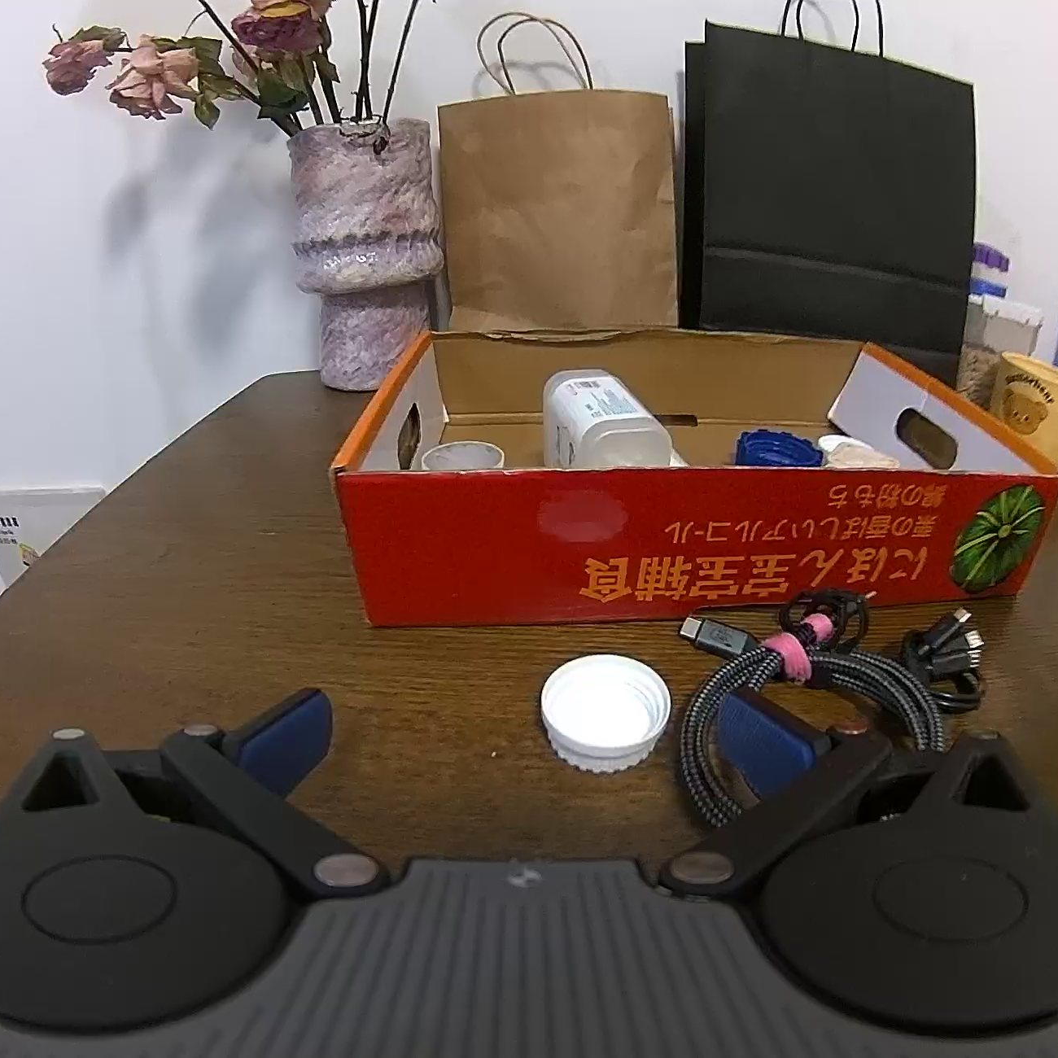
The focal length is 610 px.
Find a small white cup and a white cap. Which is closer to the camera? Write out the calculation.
Small white cup: pixel (459, 453), depth ≈ 33.2 cm
White cap: pixel (604, 706), depth ≈ 18.4 cm
Depths: 18.4 < 33.2
Answer: white cap
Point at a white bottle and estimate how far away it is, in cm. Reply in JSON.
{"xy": [595, 424], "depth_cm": 25.4}
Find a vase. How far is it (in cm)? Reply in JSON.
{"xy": [369, 251], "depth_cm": 43.8}
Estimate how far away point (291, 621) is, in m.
0.248
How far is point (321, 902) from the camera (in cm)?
5.3
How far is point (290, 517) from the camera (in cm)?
32.5
